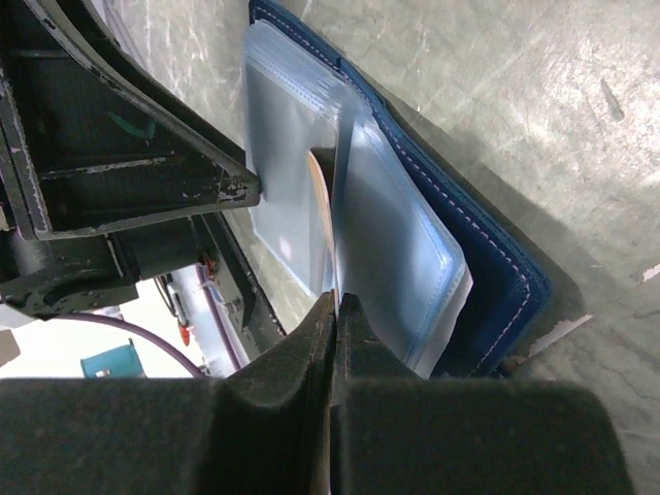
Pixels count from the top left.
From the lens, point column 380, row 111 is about thirteen centimetres away.
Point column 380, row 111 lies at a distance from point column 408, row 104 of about one centimetre.
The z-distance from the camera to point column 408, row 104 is thirteen centimetres.
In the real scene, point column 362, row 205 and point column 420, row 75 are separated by four centimetres, point to point.
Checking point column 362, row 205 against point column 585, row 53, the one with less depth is point column 585, row 53.
